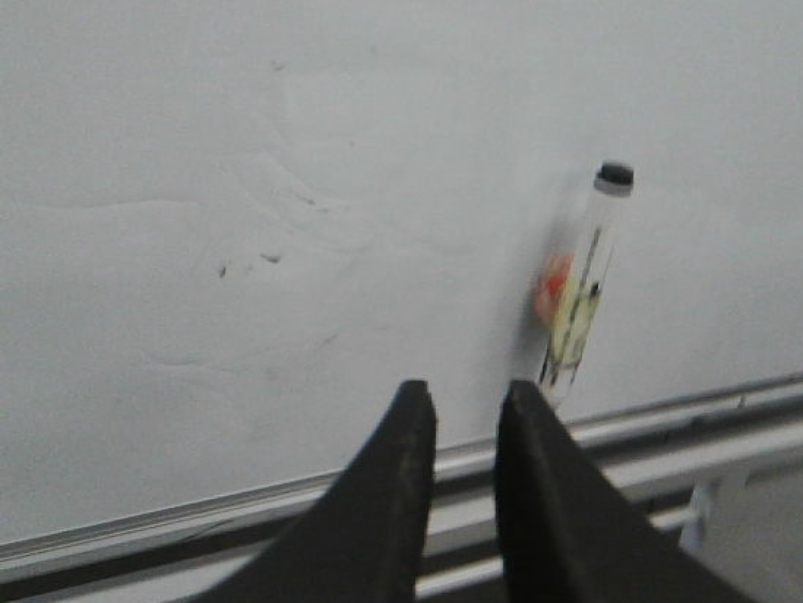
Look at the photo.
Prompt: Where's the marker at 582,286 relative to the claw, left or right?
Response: right

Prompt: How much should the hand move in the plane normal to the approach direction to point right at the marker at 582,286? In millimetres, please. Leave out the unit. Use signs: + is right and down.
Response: 48, 51

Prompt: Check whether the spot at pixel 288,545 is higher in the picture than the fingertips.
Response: no

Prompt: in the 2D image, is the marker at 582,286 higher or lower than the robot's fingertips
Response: higher

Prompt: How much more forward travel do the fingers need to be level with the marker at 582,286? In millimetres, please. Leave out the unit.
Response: 163

